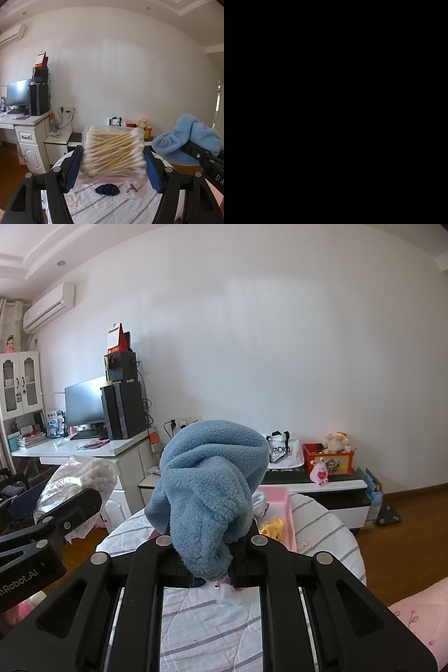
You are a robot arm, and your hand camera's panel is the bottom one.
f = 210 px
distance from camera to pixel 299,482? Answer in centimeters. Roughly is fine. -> 127 cm
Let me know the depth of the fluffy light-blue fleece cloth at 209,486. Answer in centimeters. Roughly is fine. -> 7 cm
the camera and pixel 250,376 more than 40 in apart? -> Yes
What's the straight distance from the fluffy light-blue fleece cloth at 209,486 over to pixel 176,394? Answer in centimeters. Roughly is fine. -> 151 cm
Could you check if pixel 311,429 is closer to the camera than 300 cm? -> Yes
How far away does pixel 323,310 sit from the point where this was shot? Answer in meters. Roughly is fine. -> 1.16 m
